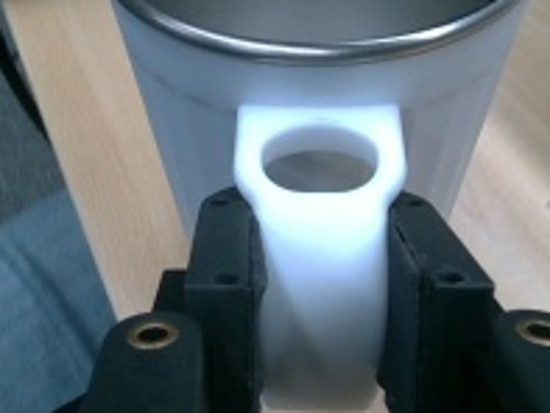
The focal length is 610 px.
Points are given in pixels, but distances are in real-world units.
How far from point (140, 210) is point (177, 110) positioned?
0.107 meters

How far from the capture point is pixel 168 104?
115mm

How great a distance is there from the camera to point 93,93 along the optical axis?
0.810ft

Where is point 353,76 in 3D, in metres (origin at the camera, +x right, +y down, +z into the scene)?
(0.012, -0.020, 0.091)

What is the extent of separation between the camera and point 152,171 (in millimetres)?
225

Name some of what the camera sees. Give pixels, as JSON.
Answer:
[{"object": "mug", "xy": [328, 9]}]

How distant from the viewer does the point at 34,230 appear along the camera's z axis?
28.4 cm

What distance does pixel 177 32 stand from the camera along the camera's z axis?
0.091 m

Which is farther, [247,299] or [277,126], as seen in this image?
[277,126]

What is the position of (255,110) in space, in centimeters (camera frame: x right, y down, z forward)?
(-0.3, -1.5, 9.6)

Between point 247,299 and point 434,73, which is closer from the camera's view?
point 247,299

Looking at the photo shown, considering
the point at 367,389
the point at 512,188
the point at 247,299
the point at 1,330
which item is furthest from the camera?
the point at 1,330

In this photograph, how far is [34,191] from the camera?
3.049ft

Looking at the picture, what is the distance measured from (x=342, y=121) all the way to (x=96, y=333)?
0.631 feet

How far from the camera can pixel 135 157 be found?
0.228 metres

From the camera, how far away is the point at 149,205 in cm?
21.6

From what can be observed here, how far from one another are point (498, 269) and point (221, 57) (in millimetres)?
144
